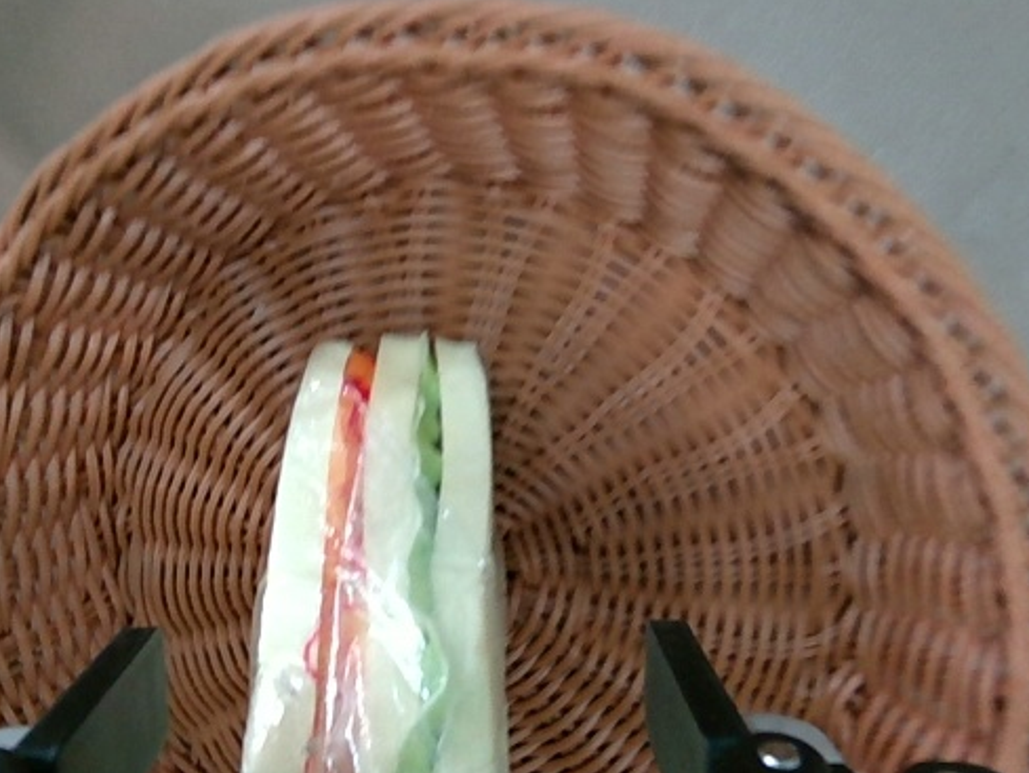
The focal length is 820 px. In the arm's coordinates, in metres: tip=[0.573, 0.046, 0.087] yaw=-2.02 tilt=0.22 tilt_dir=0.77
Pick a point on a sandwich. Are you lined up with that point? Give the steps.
Sandwich: pixel (379, 599)
Spot straight below the gripper: (417, 571)
Gap right in the image ≈ -0.008 m
Gap up in the image ≈ -0.005 m
Image right, in the arm's axes = (cos(yaw), sin(yaw)) = (cos(-2.02), sin(-2.02)) = (-0.434, -0.901)
Image up, in the arm's axes = (-sin(yaw), cos(yaw)) = (0.901, -0.434)
Move = gap right · image right + gap up · image up = -0.008 · (-0.434, -0.901) + (-0.005) · (0.901, -0.434) = (-0.001, 0.009) m
New position = tip + move = (0.573, 0.046) + (-0.001, 0.009) = (0.572, 0.055) m
Distance to move = √((-0.001)² + 0.009²) = 0.009 m
Lined up (within 0.02 m)? 0.009 < 0.02, so yes
